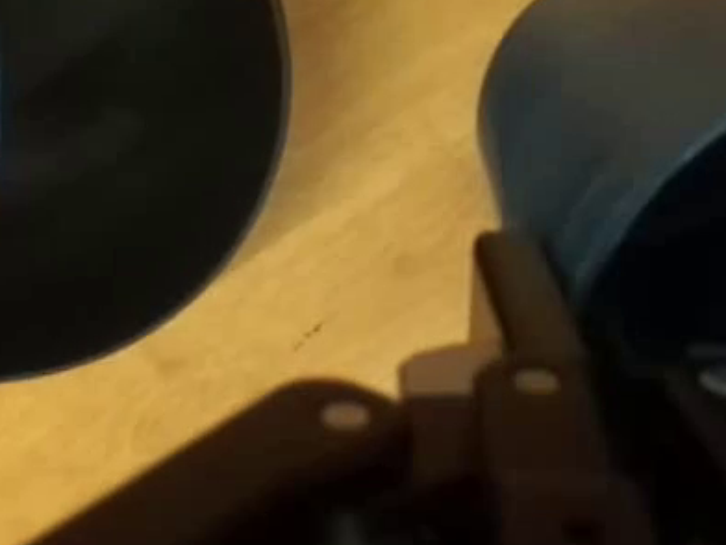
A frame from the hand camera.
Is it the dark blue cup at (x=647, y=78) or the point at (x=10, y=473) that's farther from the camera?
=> The point at (x=10, y=473)
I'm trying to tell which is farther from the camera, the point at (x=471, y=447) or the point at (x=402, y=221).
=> The point at (x=402, y=221)
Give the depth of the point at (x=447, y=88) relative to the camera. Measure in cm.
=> 41.3 cm
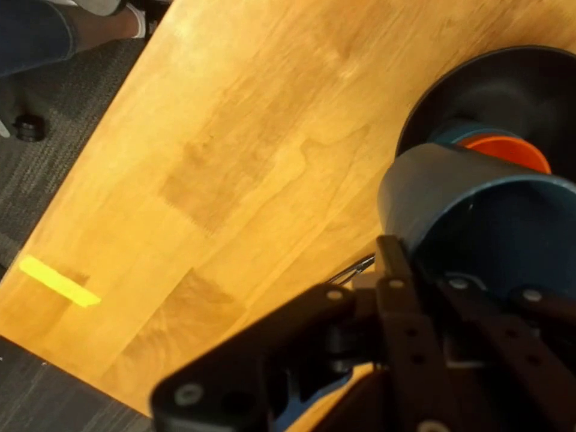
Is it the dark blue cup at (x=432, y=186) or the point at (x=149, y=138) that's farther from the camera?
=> The point at (x=149, y=138)
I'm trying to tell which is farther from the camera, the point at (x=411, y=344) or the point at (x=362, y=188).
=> The point at (x=362, y=188)
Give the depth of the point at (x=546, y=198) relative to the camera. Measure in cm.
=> 17.3 cm
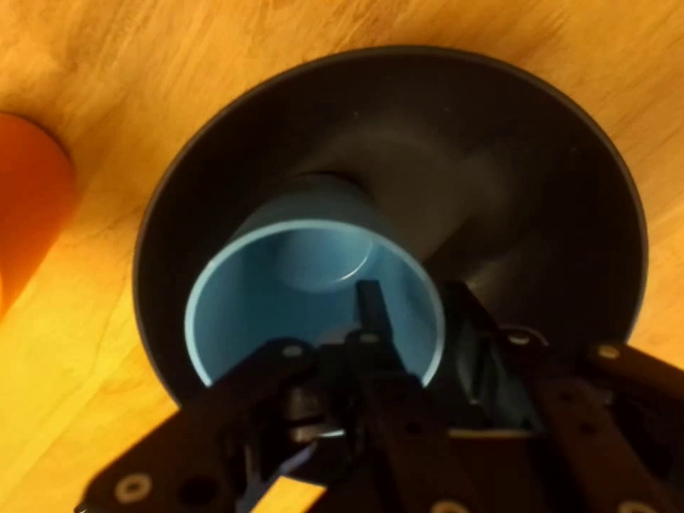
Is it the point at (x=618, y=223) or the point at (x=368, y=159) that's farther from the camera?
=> The point at (x=368, y=159)
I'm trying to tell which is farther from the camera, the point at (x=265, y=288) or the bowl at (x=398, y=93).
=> The point at (x=265, y=288)
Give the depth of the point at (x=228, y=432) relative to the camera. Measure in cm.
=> 9.3 cm
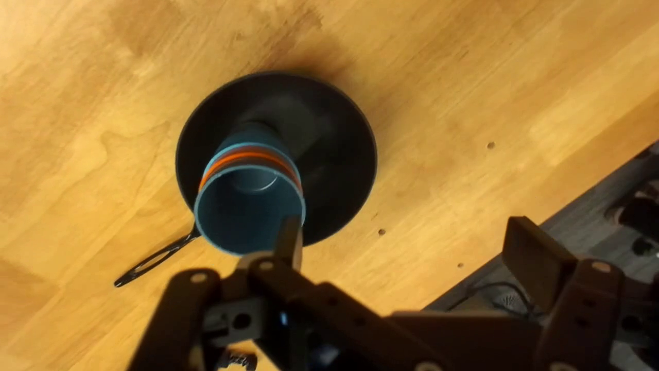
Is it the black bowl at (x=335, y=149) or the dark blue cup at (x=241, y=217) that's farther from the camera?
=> The black bowl
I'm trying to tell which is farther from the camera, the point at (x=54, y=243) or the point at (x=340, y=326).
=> The point at (x=54, y=243)
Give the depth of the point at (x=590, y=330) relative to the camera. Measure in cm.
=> 8.2 cm
